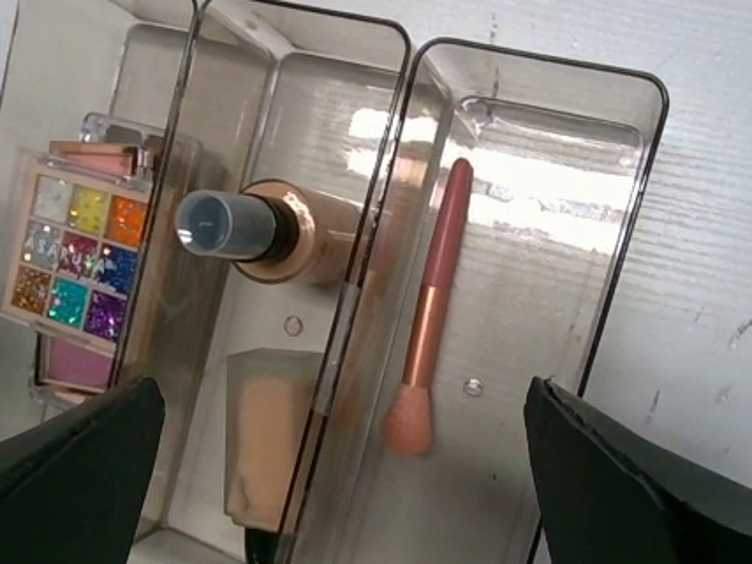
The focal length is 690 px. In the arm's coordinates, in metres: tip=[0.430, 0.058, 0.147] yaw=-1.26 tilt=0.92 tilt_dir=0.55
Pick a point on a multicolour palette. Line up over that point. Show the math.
Multicolour palette: at (80, 228)
Going straight down, the gripper lands at: (455, 360)
Offset right in the image ≈ -0.141 m
Offset up in the image ≈ 0.051 m
Image right, in the arm's axes = (cos(yaw), sin(yaw)) = (cos(-1.26), sin(-1.26)) = (0.306, -0.952)
Image up, in the arm's axes = (-sin(yaw), cos(yaw)) = (0.952, 0.306)
Move = offset right × image right + offset up × image up = -0.141 × (0.306, -0.952) + 0.051 × (0.952, 0.306) = (0.005, 0.150) m
Target = tip + move = (0.430, 0.058) + (0.005, 0.150) = (0.435, 0.208) m
Distance to move = √(0.005² + 0.150²) = 0.150 m
Lined up already (within 0.02 m)? 0.150 ≥ 0.02, so no
